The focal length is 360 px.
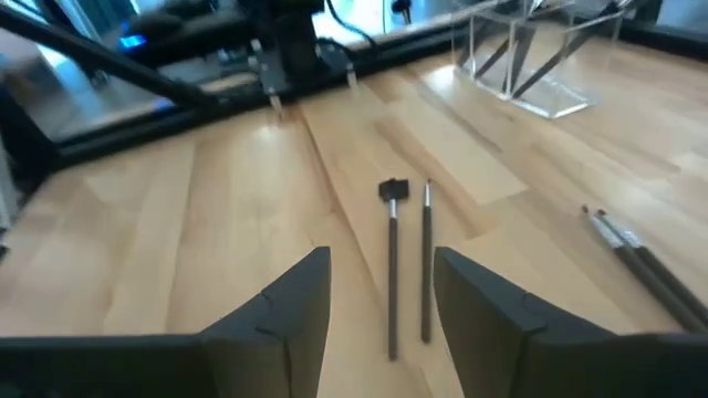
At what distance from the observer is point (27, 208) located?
1.316 ft

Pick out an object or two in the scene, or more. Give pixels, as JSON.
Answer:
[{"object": "clear holder", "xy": [531, 66]}]

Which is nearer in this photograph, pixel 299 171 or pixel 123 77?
pixel 299 171

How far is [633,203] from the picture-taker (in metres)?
0.23

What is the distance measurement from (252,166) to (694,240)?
1.142 feet

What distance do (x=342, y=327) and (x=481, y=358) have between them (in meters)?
0.14

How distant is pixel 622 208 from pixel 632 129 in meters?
0.10

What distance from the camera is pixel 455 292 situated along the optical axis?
9.0cm

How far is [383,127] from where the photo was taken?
0.38 metres

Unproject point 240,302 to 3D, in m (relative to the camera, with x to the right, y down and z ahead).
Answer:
(-0.073, 0.067, 0.237)

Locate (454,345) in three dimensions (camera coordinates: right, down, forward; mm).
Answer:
(26, 36, 90)

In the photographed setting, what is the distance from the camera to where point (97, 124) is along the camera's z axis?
0.51 m

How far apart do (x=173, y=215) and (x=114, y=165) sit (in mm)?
178

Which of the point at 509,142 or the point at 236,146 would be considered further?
the point at 236,146

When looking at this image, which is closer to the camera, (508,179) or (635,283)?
(635,283)

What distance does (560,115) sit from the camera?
0.33m

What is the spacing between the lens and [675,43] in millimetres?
370

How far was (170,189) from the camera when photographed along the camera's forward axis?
369 millimetres
